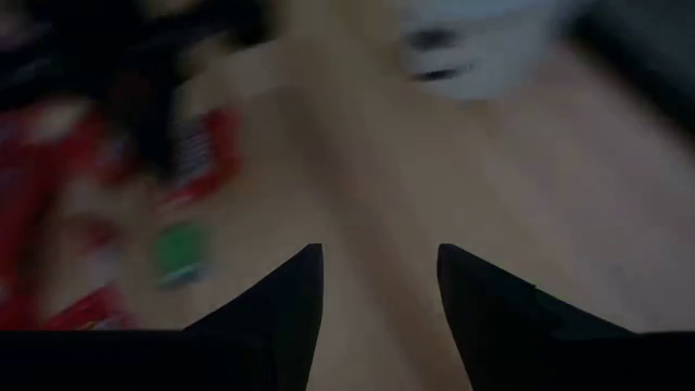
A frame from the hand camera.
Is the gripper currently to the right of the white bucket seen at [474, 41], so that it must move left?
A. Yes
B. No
B
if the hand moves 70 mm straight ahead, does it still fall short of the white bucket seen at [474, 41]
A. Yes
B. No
A
